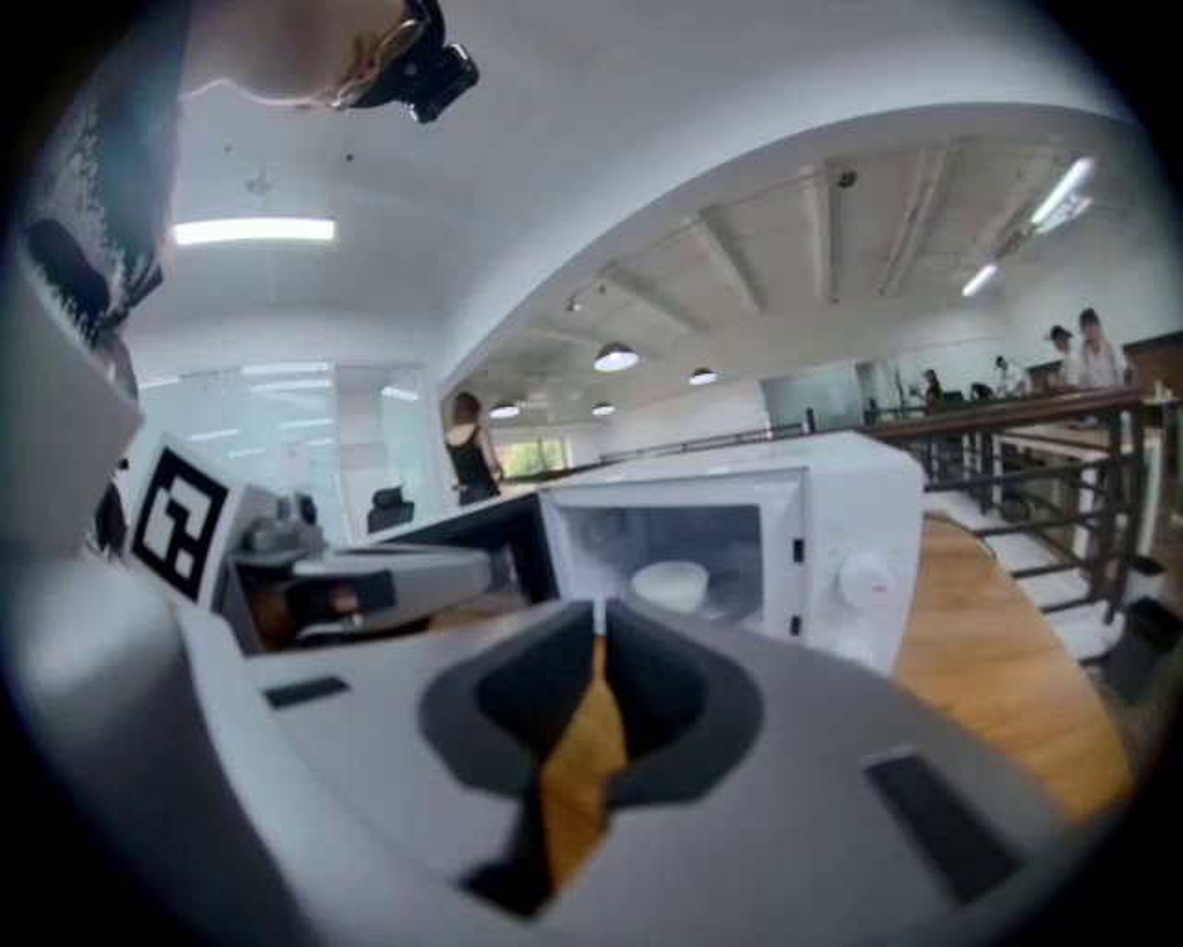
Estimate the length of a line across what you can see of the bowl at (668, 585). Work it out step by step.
Actual size: about 9.8 cm
Edge pixels: (633, 577), (706, 591)
Size in the image = sqrt((706 - 633)^2 + (591 - 577)^2) = 74 px
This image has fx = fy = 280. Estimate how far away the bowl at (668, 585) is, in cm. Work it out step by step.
Depth = focal length * actual size / size in the image = 280 * 9.8 / 74 = 37.1 cm
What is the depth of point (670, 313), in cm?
410.0
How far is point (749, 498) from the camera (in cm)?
22.7
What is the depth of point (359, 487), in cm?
221.0
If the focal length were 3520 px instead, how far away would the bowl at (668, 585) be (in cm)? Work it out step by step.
Depth = focal length * actual size / size in the image = 3520 * 9.8 / 74 = 466.2 cm
